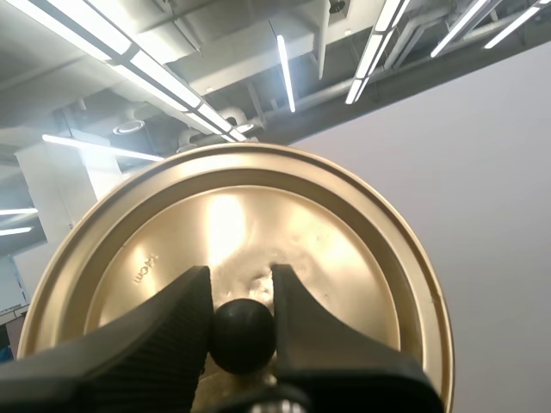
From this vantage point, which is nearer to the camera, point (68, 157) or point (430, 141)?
point (430, 141)

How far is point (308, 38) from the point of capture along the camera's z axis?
394.7 centimetres

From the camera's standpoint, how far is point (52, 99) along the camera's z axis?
2.475 m

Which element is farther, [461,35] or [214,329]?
[461,35]

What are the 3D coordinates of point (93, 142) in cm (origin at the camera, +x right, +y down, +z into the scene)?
(-198.7, -66.7, 350.8)

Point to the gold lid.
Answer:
(237,249)

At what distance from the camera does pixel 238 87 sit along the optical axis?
4.667 metres

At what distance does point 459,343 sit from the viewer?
50.1cm

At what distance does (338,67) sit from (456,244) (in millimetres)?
4965

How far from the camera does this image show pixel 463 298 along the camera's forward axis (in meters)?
0.495

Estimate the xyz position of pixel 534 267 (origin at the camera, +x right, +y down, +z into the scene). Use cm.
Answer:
(36.9, 9.0, 48.3)

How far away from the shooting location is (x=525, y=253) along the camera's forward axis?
0.482 meters

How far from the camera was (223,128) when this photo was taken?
13.015 ft

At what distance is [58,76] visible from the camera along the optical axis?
2214 mm

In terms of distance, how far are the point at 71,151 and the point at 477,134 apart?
13.451 feet

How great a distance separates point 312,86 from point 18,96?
3851 millimetres

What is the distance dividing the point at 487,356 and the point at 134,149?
14.642ft

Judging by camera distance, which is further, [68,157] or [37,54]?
[68,157]
